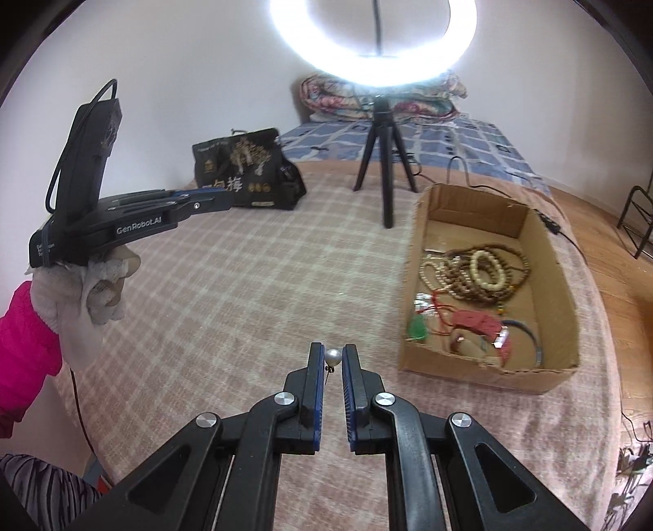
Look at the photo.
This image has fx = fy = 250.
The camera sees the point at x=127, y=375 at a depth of 9.4 inches.
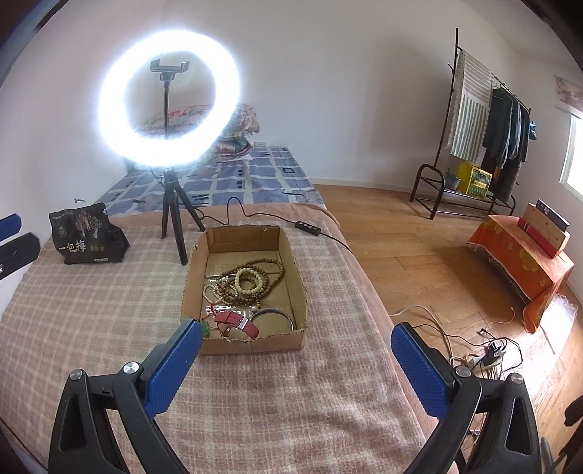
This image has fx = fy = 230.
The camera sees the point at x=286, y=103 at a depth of 58.0 inches.
